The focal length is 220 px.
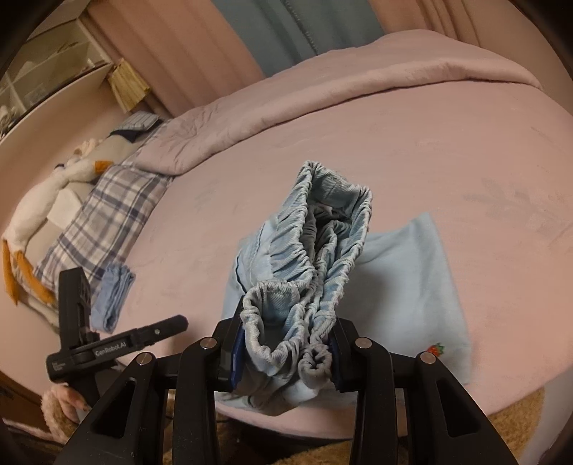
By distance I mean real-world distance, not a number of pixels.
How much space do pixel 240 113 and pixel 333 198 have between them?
2.741 feet

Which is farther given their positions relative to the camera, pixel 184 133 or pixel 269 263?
pixel 184 133

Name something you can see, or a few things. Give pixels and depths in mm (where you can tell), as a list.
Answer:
- goose plush (33, 207)
- plaid pillow (104, 221): 655 mm
- folded blue cloth (114, 297): 497 mm
- bunched waistband (322, 250): 122 mm
- pant legs (412, 283): 198 mm

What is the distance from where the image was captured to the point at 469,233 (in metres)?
0.187

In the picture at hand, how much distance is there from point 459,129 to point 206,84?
158.3 centimetres

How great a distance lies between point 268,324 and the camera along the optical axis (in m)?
0.106

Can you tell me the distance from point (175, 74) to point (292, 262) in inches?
69.82

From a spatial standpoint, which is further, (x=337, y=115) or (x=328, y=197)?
(x=337, y=115)

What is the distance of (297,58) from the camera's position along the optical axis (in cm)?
100.1

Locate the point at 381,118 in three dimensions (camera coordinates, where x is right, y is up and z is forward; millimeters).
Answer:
(218, 287, 409)

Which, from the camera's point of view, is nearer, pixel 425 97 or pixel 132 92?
pixel 425 97

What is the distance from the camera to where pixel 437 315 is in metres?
0.164

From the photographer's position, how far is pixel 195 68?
1078mm

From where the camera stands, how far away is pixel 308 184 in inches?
4.42

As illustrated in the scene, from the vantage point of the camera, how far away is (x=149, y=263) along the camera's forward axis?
54.7 centimetres

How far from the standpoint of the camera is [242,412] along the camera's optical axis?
0.659 feet

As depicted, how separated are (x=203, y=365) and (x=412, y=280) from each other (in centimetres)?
20.8

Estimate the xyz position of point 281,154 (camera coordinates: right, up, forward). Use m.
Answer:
(-0.010, 0.224, 0.517)
